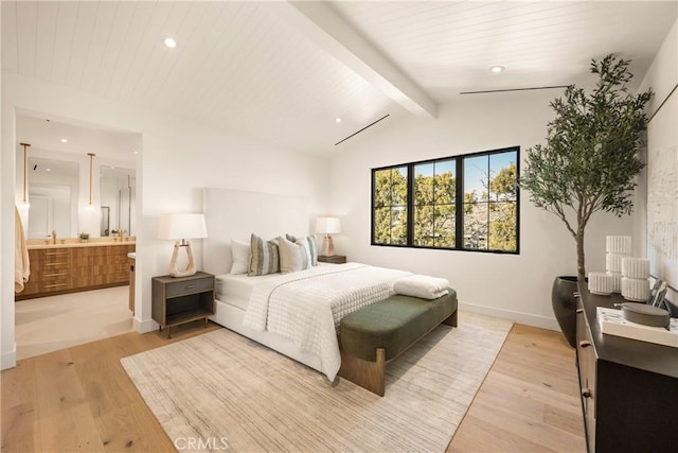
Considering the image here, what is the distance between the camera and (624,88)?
2.56 m

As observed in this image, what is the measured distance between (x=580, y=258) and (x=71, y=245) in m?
7.41

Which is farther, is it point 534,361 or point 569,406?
point 534,361

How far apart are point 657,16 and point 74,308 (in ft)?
22.7

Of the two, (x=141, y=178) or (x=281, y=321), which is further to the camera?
(x=141, y=178)

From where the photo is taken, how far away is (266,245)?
361 centimetres

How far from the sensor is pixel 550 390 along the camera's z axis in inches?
85.8

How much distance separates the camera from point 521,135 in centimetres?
357

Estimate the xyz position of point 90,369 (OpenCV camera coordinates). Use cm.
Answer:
(-214, 123, 244)

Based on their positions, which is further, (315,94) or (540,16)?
(315,94)

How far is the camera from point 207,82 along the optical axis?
120 inches

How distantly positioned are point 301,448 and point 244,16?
3124 mm

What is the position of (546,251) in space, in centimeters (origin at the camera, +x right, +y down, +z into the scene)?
(252, 31, 345)

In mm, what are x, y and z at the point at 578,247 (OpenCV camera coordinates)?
(2413, 213, 2852)

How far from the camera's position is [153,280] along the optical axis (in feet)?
10.8

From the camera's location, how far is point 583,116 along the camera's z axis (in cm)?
267

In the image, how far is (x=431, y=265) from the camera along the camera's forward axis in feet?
14.4

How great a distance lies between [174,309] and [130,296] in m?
0.81

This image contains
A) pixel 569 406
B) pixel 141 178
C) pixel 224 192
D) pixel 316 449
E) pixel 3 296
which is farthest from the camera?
pixel 224 192

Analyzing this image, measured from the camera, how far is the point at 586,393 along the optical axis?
1436mm

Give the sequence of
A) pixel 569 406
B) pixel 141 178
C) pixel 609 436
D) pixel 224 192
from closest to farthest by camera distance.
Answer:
pixel 609 436 → pixel 569 406 → pixel 141 178 → pixel 224 192

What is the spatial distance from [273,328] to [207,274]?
141 centimetres

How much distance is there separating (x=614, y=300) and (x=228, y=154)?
437 centimetres
